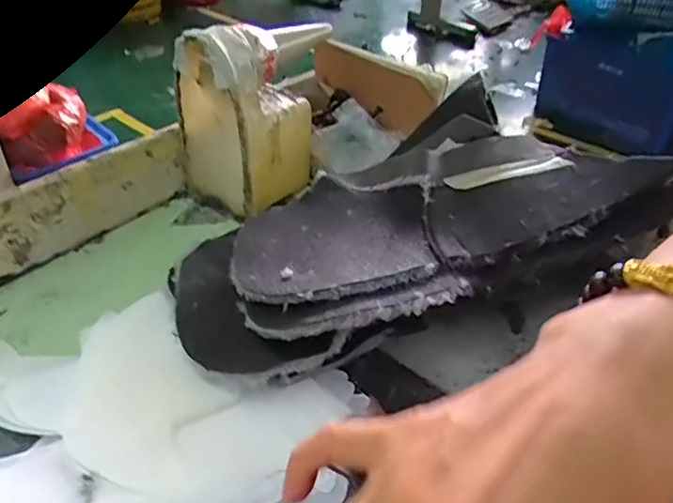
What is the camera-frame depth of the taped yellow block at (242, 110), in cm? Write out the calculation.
Opposite edges: (241, 24), (241, 216)
True size across the view: about 22.3 cm
Size in pixels = 216 - 24 = 192 px
Focal length: about 570 px
Distance from the camera = focal length * true size / size in pixels = 570 * 22.3 / 192 = 66.2 cm
